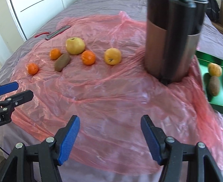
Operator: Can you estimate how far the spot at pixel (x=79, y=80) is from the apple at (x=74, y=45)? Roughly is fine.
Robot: around 14 centimeters
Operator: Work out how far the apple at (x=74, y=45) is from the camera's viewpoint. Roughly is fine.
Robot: around 36 centimeters
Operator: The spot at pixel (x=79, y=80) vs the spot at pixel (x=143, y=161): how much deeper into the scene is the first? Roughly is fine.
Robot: around 13 centimeters
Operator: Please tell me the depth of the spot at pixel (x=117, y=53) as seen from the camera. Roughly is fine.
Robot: around 31 centimeters
